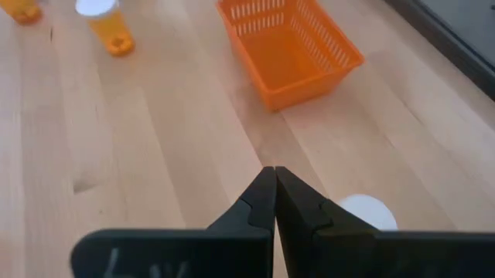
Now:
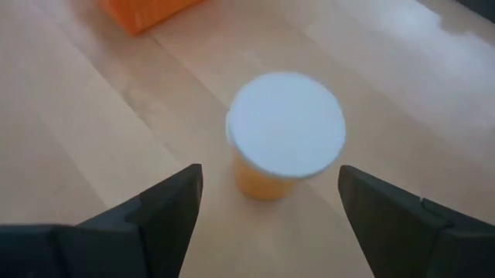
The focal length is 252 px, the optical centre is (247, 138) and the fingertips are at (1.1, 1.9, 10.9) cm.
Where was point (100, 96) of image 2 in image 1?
[243, 148]
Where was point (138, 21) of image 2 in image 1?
[277, 103]
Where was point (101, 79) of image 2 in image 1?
[245, 136]
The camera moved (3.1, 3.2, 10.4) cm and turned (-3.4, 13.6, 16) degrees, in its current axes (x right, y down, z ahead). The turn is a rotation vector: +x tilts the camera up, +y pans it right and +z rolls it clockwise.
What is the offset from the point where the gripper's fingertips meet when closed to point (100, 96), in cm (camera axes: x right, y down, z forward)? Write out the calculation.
In image 1: (243, 148)
Lens distortion: small
Without the rotation = (243, 148) rotated by (3.4, -13.6, -16) degrees = (184, 142)
Shift in x = 184 - 100 = 84 px
Pixels from centre = 184 - 247 = -63 px
Depth = (focal length · move right - pixels from centre · move ahead) / shift = (252 · 3.1 - (-63) · 10.4) / 84 = (781.2 - (-655.2)) / 84 = 1436.4 / 84 = 17.1 cm
Right of the camera = (x - centre x) · depth / focal length = (100 - 247) · 17.1 / 252 = -10.0 cm
Down from the camera = (y - centre y) · depth / focal length = (96 - 138) · 17.1 / 252 = -2.9 cm
From the fingertips = (right, down, depth) - fingertips = (-10.0, -2.9, 17.1) - (1.1, 1.9, 10.9) = (-11.1, -4.8, 6.2) cm
Between the fingers? no
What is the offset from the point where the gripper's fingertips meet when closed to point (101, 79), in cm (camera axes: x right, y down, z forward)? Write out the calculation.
In image 1: (245, 136)
Lens distortion: small
Without the rotation = (245, 136) rotated by (3.4, -13.6, -16) degrees = (182, 130)
Shift in x = 182 - 101 = 81 px
Pixels from centre = 182 - 247 = -65 px
Depth = (focal length · move right - pixels from centre · move ahead) / shift = (252 · 3.1 - (-65) · 10.4) / 81 = (781.2 - (-676)) / 81 = 1457.2 / 81 = 18.0 cm
Right of the camera = (x - centre x) · depth / focal length = (101 - 247) · 18.0 / 252 = -10.4 cm
Down from the camera = (y - centre y) · depth / focal length = (79 - 138) · 18.0 / 252 = -4.2 cm
From the fingertips = (right, down, depth) - fingertips = (-10.4, -4.2, 18.0) - (1.1, 1.9, 10.9) = (-11.5, -6.1, 7.1) cm
Between the fingers? no
